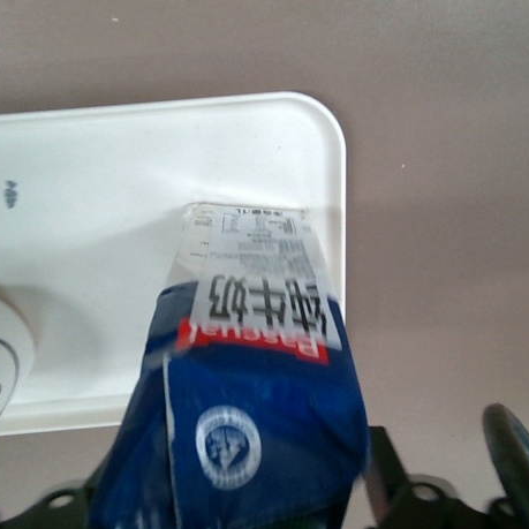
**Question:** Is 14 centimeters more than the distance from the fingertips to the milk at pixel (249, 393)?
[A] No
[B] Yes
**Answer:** [B]

